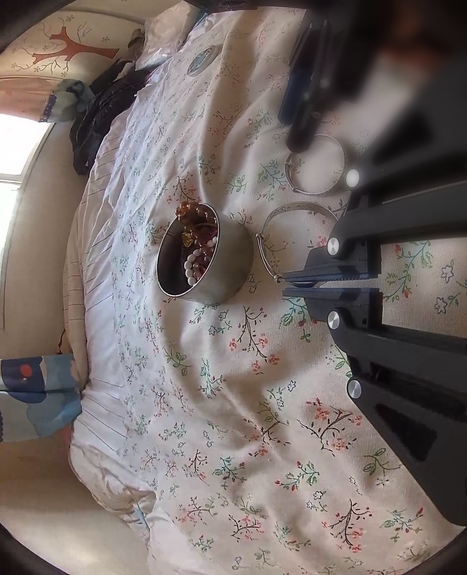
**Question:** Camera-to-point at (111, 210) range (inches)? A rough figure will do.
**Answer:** 22 in

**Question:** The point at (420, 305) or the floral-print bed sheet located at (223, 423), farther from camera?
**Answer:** The floral-print bed sheet located at (223, 423)

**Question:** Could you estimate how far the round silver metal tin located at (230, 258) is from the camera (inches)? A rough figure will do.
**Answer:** 8 in

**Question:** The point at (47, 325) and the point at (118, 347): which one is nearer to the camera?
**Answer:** The point at (118, 347)

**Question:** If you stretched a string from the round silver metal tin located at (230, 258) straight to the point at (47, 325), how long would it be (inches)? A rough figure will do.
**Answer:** 40 in

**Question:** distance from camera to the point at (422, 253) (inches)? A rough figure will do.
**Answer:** 4 in

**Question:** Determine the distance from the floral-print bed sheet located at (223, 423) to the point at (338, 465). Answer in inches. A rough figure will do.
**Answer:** 5 in

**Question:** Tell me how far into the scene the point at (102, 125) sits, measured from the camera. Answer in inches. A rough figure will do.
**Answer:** 24 in

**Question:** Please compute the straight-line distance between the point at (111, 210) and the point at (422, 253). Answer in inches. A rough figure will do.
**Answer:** 28 in

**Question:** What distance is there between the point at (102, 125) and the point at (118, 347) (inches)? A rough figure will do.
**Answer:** 35 in

